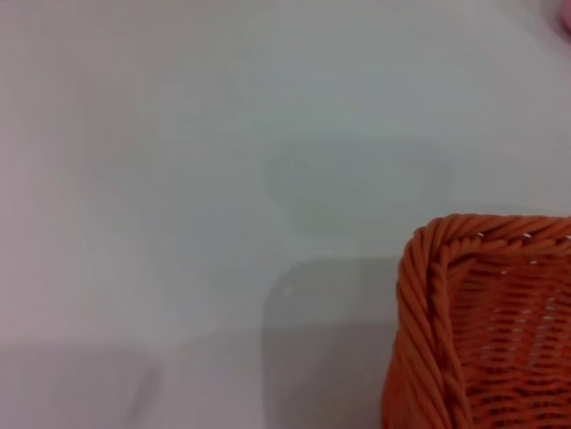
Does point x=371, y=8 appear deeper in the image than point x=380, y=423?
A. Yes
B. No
A
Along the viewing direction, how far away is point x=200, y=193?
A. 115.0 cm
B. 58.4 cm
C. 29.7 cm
C
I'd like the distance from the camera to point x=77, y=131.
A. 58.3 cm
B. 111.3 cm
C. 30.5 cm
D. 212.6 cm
C
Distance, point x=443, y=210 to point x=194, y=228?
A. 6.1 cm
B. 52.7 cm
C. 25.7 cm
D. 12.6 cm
D
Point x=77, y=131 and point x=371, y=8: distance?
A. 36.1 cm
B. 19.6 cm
B
